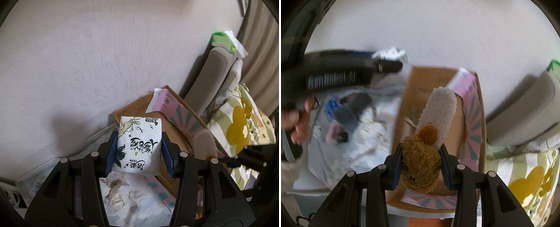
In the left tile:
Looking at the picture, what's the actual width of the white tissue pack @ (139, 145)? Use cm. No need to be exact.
~4 cm
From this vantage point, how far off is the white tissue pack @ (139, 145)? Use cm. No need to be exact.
~10 cm
